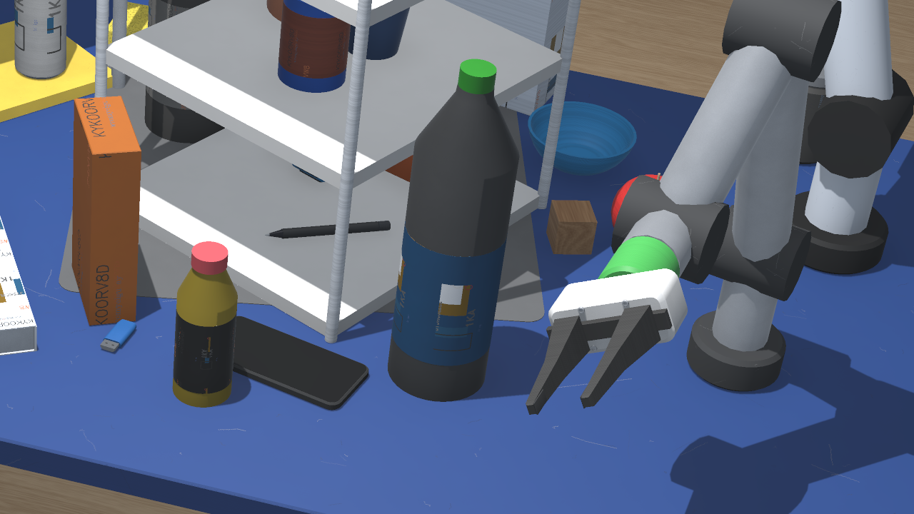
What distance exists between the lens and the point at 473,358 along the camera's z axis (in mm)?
1789

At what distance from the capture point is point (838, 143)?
197.6 centimetres

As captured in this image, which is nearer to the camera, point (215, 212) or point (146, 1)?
point (215, 212)

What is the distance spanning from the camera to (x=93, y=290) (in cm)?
181.3

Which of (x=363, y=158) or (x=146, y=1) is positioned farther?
(x=146, y=1)

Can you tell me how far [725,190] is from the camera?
1.591m

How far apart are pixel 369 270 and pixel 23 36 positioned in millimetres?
478

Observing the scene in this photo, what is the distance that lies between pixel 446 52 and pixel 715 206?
464mm

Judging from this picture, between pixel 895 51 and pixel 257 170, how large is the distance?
2.488 meters

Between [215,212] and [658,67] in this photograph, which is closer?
[215,212]

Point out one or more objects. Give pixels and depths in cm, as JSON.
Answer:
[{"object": "bowl", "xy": [584, 137], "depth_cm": 219.0}, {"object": "bottle", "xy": [205, 329], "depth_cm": 171.2}]

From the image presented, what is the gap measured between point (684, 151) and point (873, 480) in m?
0.385

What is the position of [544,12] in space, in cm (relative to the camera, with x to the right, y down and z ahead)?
(9.2, -25.7, 216.3)

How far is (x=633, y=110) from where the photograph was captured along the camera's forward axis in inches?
89.41

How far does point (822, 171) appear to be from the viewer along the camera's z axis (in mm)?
2022

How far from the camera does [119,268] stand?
5.933 ft

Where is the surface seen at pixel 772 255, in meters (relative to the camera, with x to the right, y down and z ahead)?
(0.275, -0.002, 1.791)

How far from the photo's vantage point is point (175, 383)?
5.779ft
